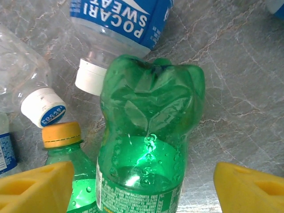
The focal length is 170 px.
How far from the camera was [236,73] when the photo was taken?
127mm

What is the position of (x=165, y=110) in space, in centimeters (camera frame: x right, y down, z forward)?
(1.0, 0.2, 8.2)

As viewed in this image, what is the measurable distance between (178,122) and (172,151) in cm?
1.7

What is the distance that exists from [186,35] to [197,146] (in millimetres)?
89

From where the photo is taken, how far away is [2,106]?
155 millimetres

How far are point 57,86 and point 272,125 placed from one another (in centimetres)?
19.8

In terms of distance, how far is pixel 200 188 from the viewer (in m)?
0.14

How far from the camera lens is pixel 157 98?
0.08m

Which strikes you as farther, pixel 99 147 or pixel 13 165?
pixel 13 165

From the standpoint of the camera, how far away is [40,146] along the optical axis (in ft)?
0.66

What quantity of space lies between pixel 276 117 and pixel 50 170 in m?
0.14

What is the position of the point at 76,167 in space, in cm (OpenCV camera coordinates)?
(-5.3, 4.9, 13.5)

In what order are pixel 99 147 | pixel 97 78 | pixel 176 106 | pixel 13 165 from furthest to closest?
pixel 13 165 > pixel 99 147 > pixel 97 78 > pixel 176 106

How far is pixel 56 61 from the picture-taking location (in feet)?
0.61

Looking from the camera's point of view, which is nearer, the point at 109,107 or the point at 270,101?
the point at 109,107

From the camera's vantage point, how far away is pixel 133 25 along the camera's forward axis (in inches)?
3.73

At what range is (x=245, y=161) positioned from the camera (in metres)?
0.13
